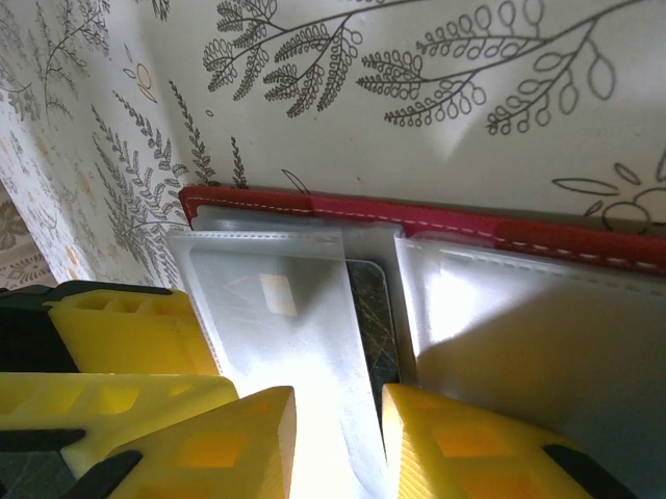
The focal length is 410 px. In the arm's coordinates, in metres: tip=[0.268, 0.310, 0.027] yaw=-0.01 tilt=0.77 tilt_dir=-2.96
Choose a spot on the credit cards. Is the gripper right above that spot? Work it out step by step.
Credit cards: at (276, 311)
Going straight down, the gripper lands at: (359, 387)
Offset right in the image ≈ -0.024 m
Offset up in the image ≈ 0.013 m
Image right, in the arm's axes = (cos(yaw), sin(yaw)) = (cos(-0.01), sin(-0.01)) = (1.000, -0.010)
Image up, in the arm's axes = (-sin(yaw), cos(yaw)) = (0.010, 1.000)
Move = offset right · image right + offset up · image up = -0.024 · (1.000, -0.010) + 0.013 · (0.010, 1.000) = (-0.024, 0.013) m
Target = tip + move = (0.268, 0.310) + (-0.024, 0.013) = (0.244, 0.323) m
Length of the move = √((-0.024)² + 0.013²) = 0.027 m
Lined up (within 0.02 m)? 0.027 ≥ 0.02, so no
